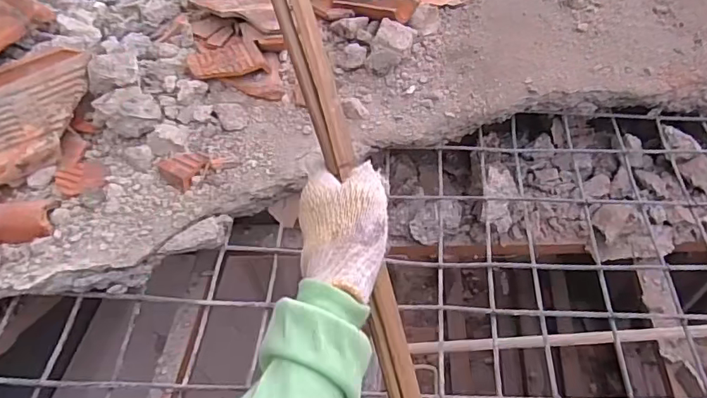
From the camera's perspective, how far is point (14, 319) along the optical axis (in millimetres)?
976

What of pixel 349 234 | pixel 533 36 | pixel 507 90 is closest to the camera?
pixel 349 234

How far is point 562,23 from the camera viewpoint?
3.296 feet

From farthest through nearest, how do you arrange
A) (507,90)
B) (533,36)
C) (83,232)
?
(533,36) > (507,90) > (83,232)

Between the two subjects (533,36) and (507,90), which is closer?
(507,90)

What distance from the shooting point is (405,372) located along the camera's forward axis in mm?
403

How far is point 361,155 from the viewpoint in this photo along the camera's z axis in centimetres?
87.9

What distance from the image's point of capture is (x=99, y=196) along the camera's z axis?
32.82 inches

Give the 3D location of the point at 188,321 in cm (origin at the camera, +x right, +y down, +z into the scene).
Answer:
(-29.4, 21.8, 95.7)

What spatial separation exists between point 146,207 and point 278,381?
0.569 m

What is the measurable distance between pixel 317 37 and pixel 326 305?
23.0 cm

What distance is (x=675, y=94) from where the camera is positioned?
87.8cm

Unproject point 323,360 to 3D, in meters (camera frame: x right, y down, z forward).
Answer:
(-0.017, 0.106, 0.339)

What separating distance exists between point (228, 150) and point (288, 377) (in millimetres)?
597

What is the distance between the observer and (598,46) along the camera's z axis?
952 millimetres

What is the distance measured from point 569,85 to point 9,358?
112.2cm

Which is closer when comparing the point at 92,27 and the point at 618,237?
the point at 618,237

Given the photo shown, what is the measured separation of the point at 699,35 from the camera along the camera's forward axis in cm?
93.1

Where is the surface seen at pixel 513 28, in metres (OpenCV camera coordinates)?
(0.356, -0.378, 1.014)

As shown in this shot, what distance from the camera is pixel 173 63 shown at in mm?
993

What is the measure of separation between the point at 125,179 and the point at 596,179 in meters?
0.895

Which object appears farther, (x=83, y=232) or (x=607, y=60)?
(x=607, y=60)

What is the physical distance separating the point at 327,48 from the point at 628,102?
0.622 m
